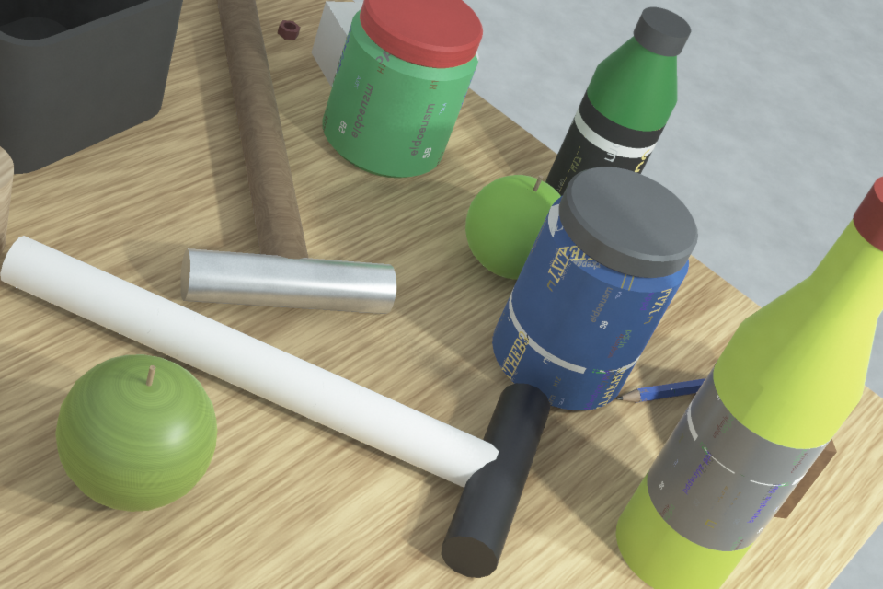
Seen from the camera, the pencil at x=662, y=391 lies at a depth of 75.3 cm.
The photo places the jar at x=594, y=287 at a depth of 66.7 cm.
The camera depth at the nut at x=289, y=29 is 90.5 cm.
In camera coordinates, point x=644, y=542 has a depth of 65.1 cm.
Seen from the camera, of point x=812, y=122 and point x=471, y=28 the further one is point x=812, y=122.
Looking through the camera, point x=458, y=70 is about 78.9 cm away.
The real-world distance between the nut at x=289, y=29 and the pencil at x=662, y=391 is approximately 35.5 cm.
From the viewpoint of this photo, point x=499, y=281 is 79.2 cm away.
